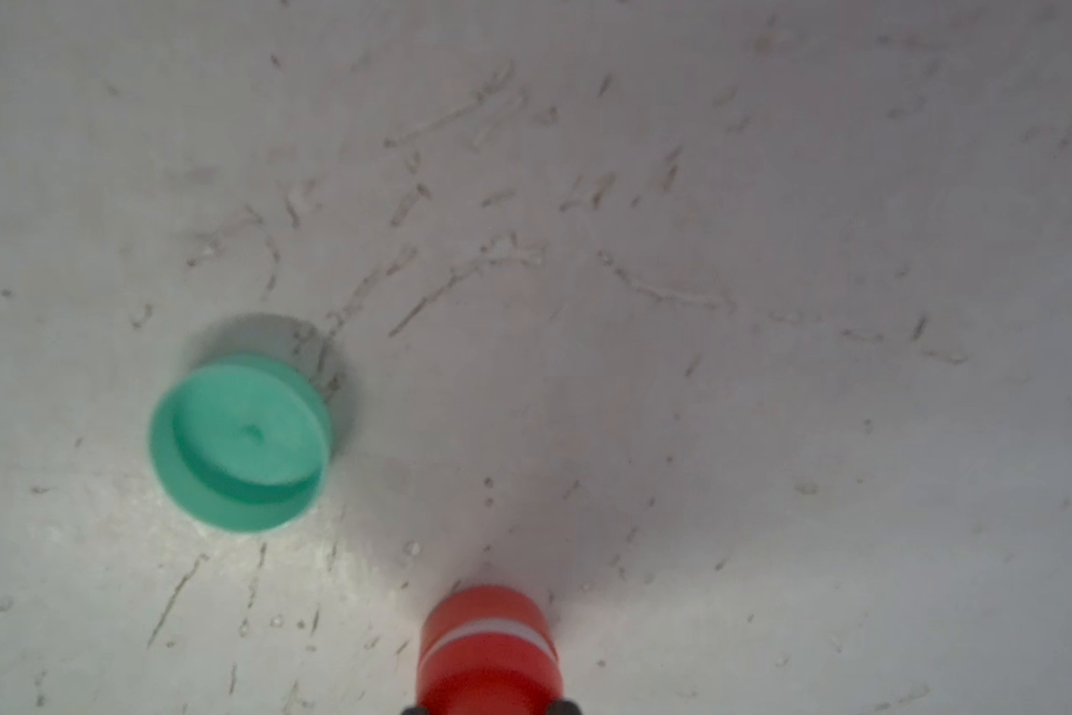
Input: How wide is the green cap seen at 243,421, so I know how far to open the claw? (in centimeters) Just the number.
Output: 2.8
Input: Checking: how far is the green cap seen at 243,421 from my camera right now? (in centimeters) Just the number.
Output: 9.1
